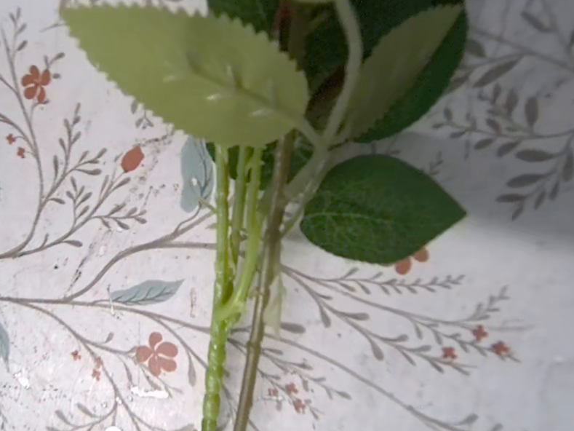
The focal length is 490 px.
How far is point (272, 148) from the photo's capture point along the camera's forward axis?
0.15 m

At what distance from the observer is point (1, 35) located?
168mm

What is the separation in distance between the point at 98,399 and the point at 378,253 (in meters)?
0.12

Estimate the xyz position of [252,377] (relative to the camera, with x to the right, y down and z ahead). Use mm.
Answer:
(-14, 52, 169)

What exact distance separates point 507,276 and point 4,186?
6.93 inches

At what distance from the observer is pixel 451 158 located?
0.16 metres

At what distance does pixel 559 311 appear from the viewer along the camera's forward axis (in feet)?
0.53

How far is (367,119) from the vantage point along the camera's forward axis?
13.9cm

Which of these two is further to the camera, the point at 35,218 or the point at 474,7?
the point at 35,218

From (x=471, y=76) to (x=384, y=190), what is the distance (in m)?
0.04

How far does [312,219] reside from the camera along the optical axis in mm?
150

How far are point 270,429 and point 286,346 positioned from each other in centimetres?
2.9

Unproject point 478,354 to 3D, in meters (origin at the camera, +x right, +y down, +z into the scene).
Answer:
(0.054, 0.039, 0.166)

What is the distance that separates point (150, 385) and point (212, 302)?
0.04 metres

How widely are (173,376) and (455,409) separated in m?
0.09

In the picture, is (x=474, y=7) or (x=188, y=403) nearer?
(x=474, y=7)

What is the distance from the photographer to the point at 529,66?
0.15m

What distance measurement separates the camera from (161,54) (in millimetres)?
104

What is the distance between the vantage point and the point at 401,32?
0.12 metres

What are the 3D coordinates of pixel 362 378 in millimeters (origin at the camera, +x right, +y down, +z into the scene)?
(22, 49, 170)
